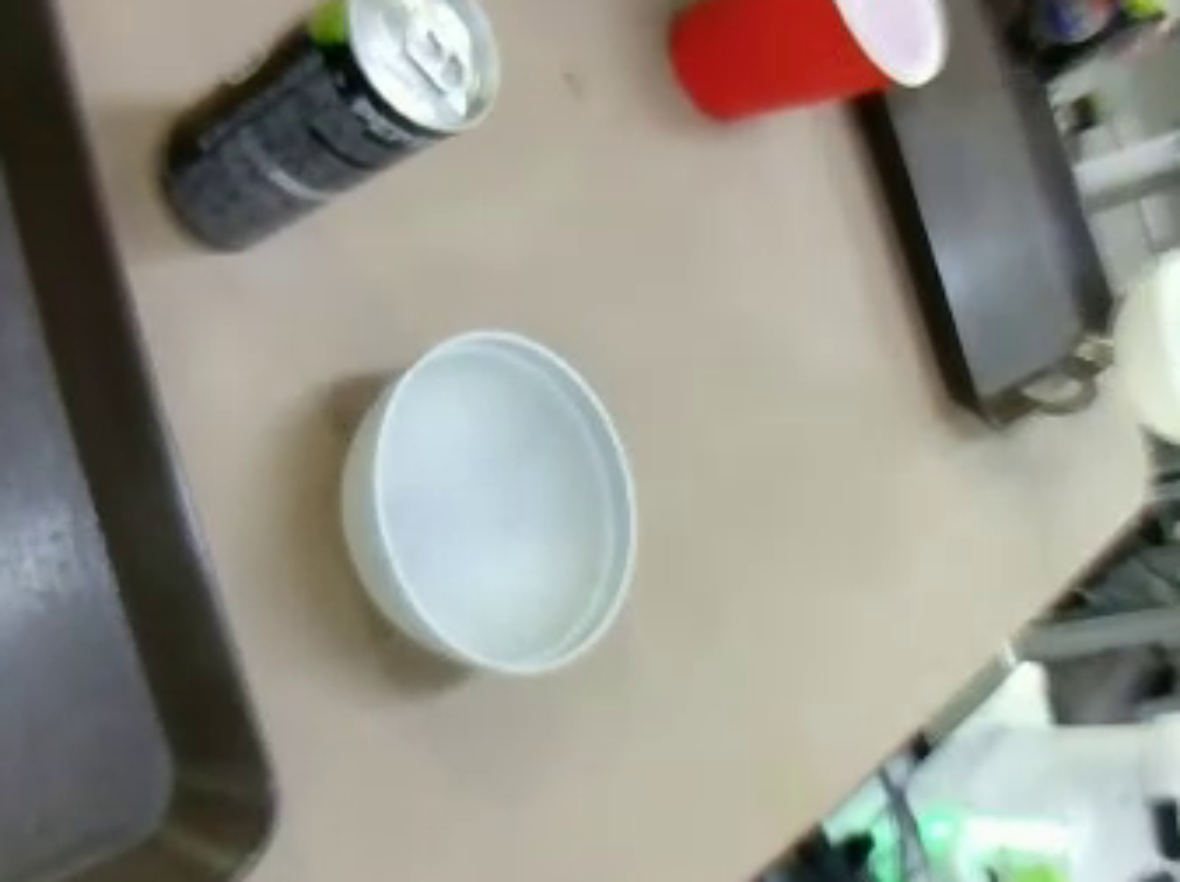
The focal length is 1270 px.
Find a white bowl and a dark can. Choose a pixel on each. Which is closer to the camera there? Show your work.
White bowl: pixel (484, 491), depth: about 46.9 cm
Dark can: pixel (390, 71), depth: about 32.7 cm
Depths: 32.7 < 46.9
Answer: dark can
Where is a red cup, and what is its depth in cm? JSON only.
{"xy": [835, 19], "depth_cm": 52.9}
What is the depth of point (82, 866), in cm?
34.9
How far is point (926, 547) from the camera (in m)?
0.692
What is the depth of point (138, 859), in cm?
35.5
